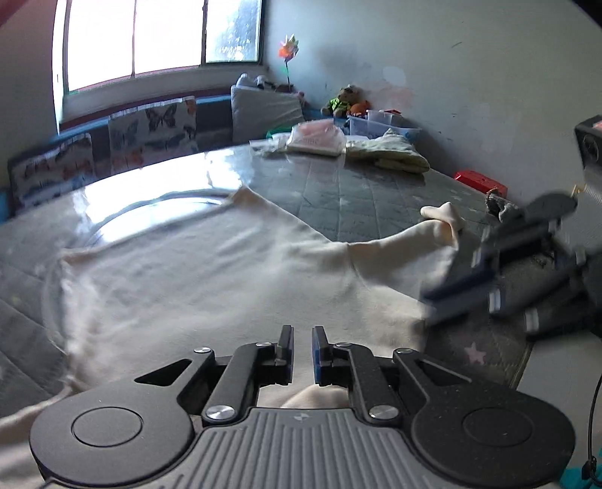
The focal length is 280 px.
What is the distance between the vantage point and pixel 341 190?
44.2 cm

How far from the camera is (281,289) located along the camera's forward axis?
0.24m

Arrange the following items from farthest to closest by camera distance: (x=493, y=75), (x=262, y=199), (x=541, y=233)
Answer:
(x=493, y=75), (x=262, y=199), (x=541, y=233)

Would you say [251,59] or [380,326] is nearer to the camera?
[380,326]

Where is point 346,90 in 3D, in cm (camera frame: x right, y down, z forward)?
(33.5, -132.9, 183.4)

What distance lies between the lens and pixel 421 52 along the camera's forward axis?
1.31 m

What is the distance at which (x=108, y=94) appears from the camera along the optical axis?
1.63 metres

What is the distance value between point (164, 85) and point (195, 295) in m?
2.65

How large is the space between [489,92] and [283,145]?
4.668ft

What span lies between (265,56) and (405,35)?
1.71 m

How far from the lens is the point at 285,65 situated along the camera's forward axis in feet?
7.35

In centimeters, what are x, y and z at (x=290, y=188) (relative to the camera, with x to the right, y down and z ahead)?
(-2.0, -12.0, 43.5)

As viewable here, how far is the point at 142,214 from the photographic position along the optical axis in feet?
1.16

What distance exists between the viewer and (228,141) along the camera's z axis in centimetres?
187.2

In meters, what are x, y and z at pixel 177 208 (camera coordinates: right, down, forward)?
(-0.179, -0.078, 0.367)

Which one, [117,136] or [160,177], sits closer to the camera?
[160,177]

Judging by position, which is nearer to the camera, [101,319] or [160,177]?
[101,319]

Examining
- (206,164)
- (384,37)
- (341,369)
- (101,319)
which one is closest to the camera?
(341,369)

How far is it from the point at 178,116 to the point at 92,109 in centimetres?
103.6

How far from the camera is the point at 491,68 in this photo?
1.02 meters

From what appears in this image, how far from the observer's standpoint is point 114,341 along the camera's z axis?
0.590ft

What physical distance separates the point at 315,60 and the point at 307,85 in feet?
0.85

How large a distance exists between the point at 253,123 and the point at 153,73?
1.24 m
